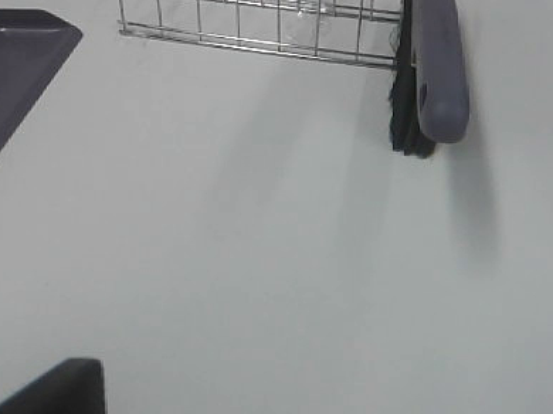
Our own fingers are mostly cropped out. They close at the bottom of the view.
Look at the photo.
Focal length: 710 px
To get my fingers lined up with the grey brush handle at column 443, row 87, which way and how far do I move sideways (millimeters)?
66 mm to the right.

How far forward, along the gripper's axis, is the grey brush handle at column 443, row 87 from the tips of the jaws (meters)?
Approx. 0.32 m.

